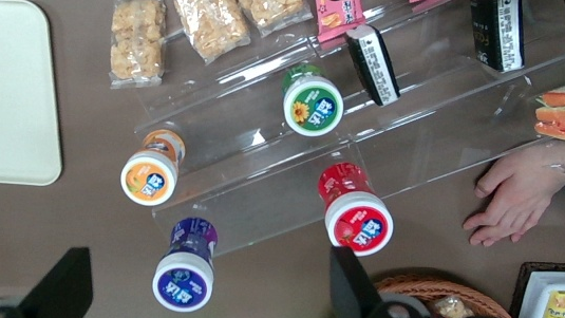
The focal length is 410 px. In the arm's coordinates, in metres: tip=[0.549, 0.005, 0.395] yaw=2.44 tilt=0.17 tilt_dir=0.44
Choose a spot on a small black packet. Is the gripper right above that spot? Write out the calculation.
Small black packet: pixel (368, 49)
Where the gripper would land: (255, 65)
Offset right in the picture ~ 0.113 m
Offset up in the picture ~ 0.039 m
Picture right, in the arm's axes = (cos(yaw), sin(yaw)) = (cos(2.44), sin(2.44)) = (-0.764, 0.645)
Picture up, in the arm's axes = (-sin(yaw), cos(yaw)) = (-0.645, -0.764)
Move = offset right * picture right + offset up * picture up = 0.113 * (-0.764, 0.645) + 0.039 * (-0.645, -0.764) = (-0.111, 0.043) m
Target = tip + move = (0.549, 0.005) + (-0.111, 0.043) = (0.438, 0.048) m
Length of the move = sqrt((-0.111)**2 + 0.043**2) = 0.119 m
Lined up (within 0.02 m)? 0.119 >= 0.02, so no
